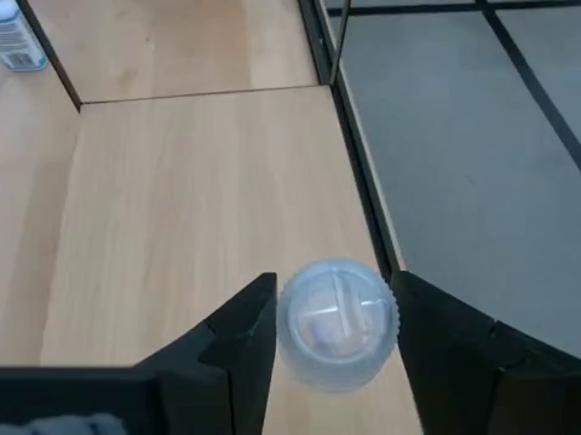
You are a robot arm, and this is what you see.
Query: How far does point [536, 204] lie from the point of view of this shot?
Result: Around 1.344 meters.
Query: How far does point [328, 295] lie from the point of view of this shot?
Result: Around 0.096 meters.
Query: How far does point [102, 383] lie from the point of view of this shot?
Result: Around 0.035 meters.
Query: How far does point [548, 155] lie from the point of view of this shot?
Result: Around 1.460 meters.
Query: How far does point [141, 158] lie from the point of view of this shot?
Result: Around 0.278 meters.
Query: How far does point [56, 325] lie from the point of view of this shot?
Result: Around 0.218 meters.
